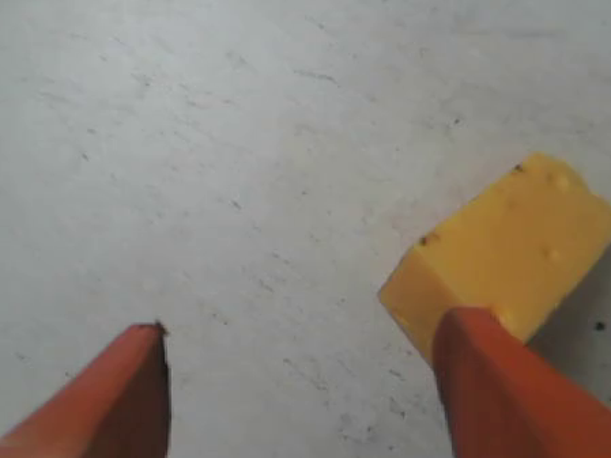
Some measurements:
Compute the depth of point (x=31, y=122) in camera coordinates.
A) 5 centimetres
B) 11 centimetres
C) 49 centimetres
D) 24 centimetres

D

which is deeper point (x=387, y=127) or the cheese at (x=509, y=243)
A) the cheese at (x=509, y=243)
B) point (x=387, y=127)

B

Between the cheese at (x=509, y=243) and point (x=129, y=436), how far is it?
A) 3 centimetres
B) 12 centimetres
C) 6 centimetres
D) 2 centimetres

B

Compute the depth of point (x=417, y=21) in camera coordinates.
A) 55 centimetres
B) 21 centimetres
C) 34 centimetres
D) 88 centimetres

B

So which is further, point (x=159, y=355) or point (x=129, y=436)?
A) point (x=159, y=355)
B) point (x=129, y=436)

A

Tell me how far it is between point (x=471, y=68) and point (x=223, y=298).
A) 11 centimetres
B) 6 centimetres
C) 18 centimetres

A

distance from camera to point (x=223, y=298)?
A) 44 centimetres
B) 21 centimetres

B

